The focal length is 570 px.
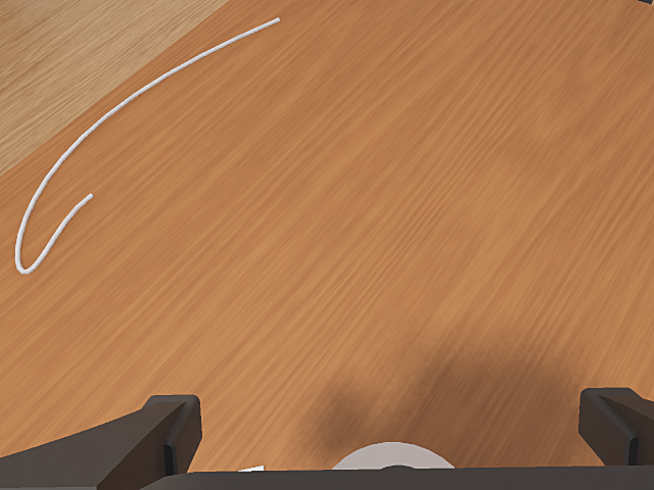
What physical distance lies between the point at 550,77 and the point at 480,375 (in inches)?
10.83

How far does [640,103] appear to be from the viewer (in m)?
0.46

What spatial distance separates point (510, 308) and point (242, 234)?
19.1cm

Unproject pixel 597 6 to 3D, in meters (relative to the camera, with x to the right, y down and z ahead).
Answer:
(0.248, -0.219, 0.528)

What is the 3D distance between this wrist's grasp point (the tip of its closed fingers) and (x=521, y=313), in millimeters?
271

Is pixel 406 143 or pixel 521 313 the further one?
pixel 406 143

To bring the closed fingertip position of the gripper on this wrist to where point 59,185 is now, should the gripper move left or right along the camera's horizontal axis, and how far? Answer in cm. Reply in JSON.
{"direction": "left", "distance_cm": 22.4}

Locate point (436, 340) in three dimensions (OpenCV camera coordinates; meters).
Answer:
(0.069, 0.060, 0.359)

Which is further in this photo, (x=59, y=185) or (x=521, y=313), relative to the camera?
(x=59, y=185)

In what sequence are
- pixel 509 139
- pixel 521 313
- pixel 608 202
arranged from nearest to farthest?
pixel 521 313 < pixel 608 202 < pixel 509 139

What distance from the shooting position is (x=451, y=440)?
0.33m

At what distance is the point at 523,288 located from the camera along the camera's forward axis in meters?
0.37

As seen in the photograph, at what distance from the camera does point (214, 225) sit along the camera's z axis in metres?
0.42

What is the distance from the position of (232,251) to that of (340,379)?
0.12 meters

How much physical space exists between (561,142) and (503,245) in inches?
4.32

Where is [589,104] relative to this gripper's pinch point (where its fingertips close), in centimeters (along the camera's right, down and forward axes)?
(19.8, -14.7, 34.3)

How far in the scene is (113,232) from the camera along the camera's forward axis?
1.390ft

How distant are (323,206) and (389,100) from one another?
0.12m

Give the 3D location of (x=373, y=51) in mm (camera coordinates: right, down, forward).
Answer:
(42, -174, 515)

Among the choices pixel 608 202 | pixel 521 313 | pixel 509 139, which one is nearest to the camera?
pixel 521 313

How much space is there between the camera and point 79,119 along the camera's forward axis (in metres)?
0.49

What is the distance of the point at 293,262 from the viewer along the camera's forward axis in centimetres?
39.8

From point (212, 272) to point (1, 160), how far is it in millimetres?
1291

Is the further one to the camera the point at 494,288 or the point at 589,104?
the point at 589,104

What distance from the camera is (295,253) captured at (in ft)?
1.32

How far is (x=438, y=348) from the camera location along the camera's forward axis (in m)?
0.36
